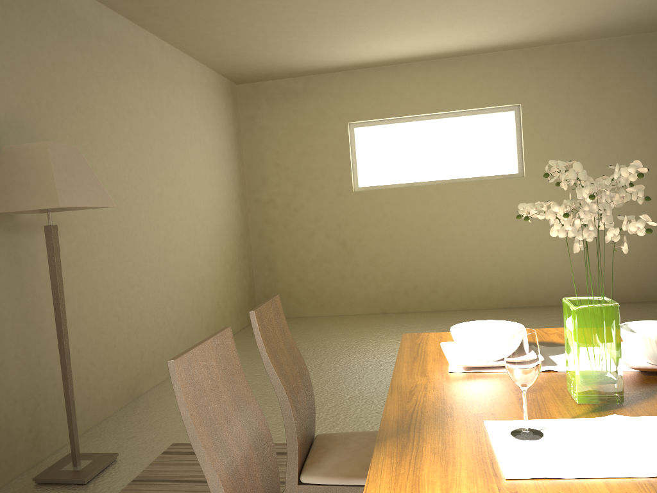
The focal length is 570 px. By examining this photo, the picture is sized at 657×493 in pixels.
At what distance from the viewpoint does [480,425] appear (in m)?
1.33

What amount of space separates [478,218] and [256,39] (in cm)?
325

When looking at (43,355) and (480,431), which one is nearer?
(480,431)

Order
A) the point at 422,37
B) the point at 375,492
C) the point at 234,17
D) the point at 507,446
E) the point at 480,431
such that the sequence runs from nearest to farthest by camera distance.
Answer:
the point at 375,492 → the point at 507,446 → the point at 480,431 → the point at 234,17 → the point at 422,37

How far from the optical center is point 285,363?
6.41 feet

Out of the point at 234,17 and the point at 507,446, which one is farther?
the point at 234,17

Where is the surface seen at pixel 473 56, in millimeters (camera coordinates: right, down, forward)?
(1692, -2215, 6625)

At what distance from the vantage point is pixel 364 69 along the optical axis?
6.86 metres

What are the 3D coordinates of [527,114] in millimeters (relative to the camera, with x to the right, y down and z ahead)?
(2291, -1521, 6564)

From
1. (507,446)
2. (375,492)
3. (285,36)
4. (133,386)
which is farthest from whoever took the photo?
(285,36)

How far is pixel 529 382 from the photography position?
1218mm

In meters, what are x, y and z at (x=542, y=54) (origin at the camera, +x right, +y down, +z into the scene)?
(2.44, -2.18, 6.49)

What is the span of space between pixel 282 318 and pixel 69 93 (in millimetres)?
2620

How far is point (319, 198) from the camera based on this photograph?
7.08m

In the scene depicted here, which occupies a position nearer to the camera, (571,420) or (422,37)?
(571,420)

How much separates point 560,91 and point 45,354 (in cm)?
584

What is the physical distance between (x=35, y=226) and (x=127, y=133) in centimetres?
136

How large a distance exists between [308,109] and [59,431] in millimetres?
4743

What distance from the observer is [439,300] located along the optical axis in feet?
22.7

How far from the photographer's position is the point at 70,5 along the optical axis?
3873mm

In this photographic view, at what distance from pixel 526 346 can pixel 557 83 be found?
608 centimetres

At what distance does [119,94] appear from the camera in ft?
14.5

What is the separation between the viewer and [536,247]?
6657 millimetres
